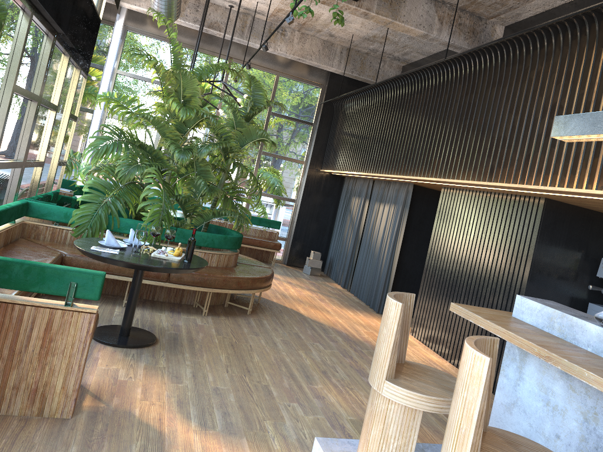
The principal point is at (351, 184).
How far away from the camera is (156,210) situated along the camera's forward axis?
556cm

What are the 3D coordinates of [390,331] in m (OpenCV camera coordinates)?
(0.21, 0.77, 2.74)

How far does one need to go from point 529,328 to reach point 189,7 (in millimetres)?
8108

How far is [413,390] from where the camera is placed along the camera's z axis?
264 centimetres

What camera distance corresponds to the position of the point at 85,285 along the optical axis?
9.94 feet

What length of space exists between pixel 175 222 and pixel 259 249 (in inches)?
170

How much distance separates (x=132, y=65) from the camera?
9.67 metres

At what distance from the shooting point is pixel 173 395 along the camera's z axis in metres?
3.60

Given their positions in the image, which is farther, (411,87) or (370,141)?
(370,141)

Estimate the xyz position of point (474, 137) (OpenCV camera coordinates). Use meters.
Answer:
(1.32, -0.50, 5.63)

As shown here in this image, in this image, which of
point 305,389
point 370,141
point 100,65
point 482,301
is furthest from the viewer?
point 370,141

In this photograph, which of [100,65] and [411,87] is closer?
[100,65]

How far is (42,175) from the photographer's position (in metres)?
5.53

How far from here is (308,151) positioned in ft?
35.4

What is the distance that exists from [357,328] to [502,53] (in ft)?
12.3

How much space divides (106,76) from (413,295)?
819 cm

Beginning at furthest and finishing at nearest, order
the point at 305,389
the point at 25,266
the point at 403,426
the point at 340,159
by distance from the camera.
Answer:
the point at 340,159 → the point at 305,389 → the point at 25,266 → the point at 403,426

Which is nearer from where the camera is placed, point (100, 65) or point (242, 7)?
point (100, 65)

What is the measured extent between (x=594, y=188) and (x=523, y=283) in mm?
1511

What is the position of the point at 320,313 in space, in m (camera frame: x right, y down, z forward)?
(-0.41, 1.74, 7.02)

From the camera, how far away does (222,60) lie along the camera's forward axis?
402 inches

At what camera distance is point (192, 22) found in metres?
9.15

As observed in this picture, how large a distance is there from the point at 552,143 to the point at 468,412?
305cm
